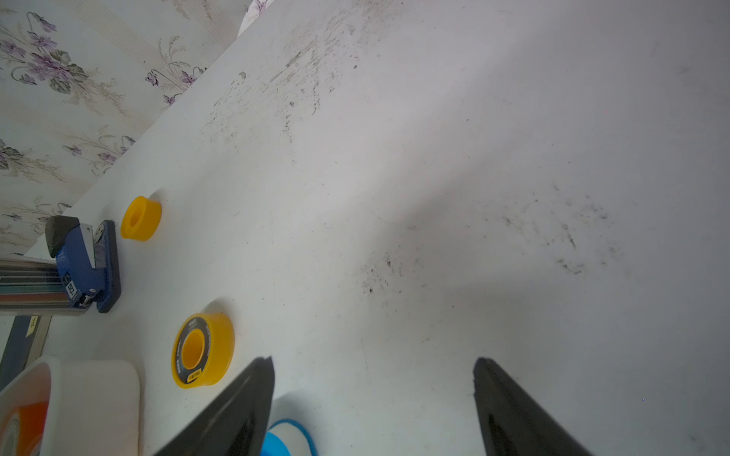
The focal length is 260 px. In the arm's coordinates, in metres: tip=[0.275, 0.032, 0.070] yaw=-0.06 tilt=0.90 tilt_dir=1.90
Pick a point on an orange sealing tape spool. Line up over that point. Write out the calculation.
Orange sealing tape spool: pixel (143, 216)
Going straight down, the gripper lands at: (418, 355)
Offset right in the image ≈ -0.347 m
Offset up in the image ≈ 0.135 m
Image right, in the arm's axes = (cos(yaw), sin(yaw)) = (cos(-0.06), sin(-0.06)) = (0.998, -0.060)
Image up, in the arm's axes = (-sin(yaw), cos(yaw)) = (0.060, 0.998)
Move = offset right × image right + offset up × image up = -0.347 × (0.998, -0.060) + 0.135 × (0.060, 0.998) = (-0.338, 0.156) m
New position = tip + move = (0.275, 0.032) + (-0.338, 0.156) = (-0.063, 0.188) m
Distance to move = √((-0.338)² + 0.156²) = 0.372 m
Already lined up (within 0.02 m)? 0.372 ≥ 0.02, so no
